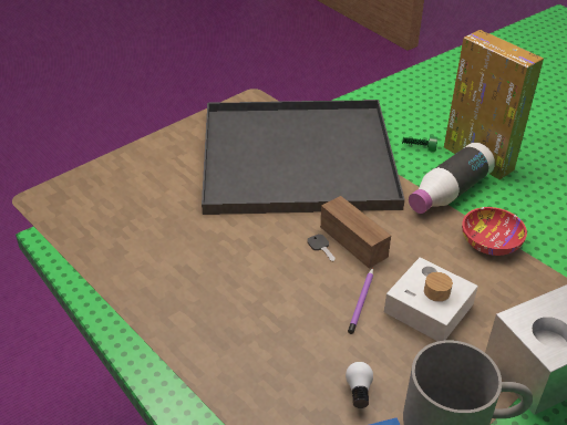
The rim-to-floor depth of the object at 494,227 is 2.1 cm.
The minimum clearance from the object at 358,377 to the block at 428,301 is 9.1 cm.
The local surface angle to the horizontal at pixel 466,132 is 90 deg.
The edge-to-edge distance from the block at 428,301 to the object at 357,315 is 2.5 cm.
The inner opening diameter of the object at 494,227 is 7.7 cm.
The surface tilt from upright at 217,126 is 90 deg.
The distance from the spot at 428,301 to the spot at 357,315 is 8.3 cm.
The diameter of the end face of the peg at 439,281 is 3.1 cm.
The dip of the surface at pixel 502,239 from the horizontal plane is 0 deg.
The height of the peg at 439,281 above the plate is 1.7 cm.
